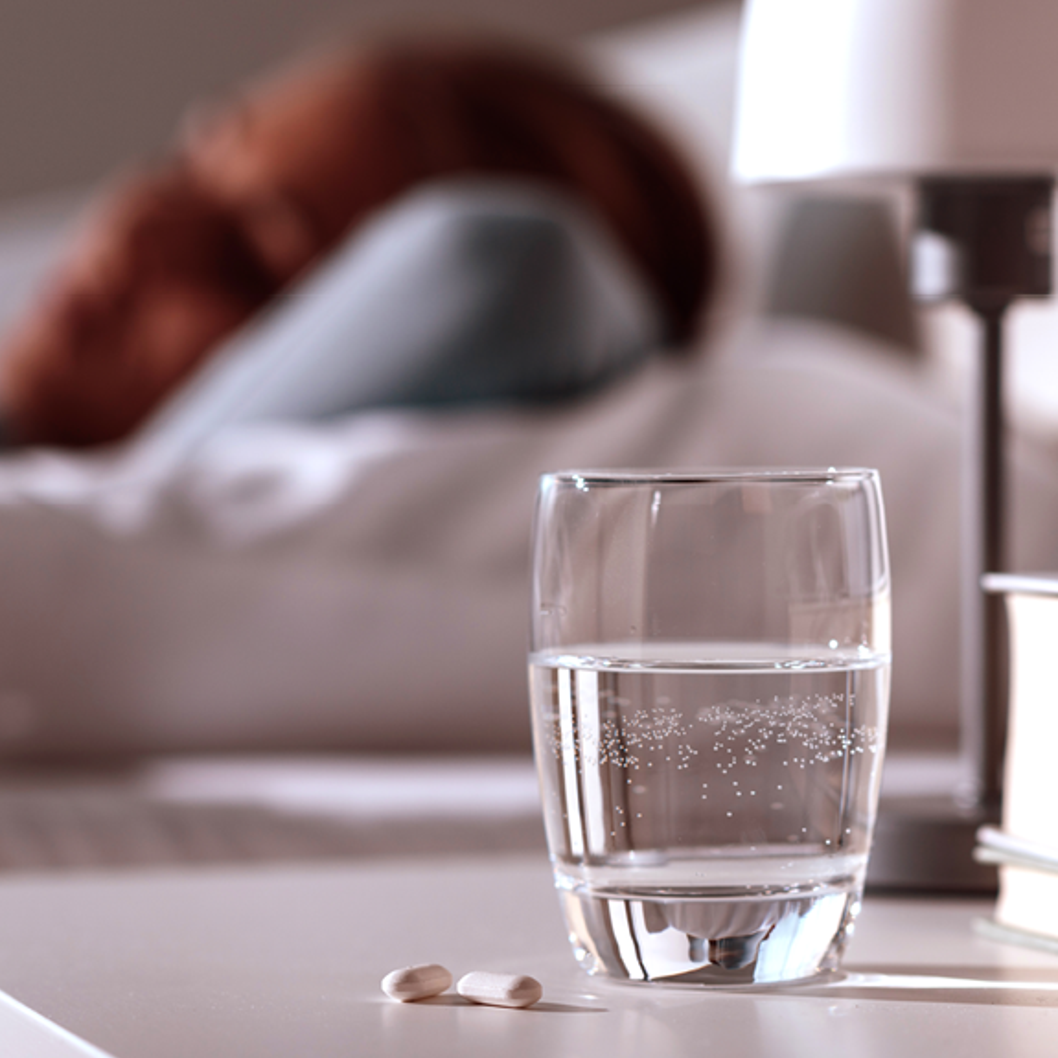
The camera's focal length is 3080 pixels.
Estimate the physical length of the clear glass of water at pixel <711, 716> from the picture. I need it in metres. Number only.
0.103

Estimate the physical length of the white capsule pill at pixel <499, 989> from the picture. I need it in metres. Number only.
0.017

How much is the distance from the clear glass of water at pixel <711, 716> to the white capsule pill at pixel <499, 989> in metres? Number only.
0.069

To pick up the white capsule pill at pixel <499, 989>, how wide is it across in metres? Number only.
0.007

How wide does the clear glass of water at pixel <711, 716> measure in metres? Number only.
0.071

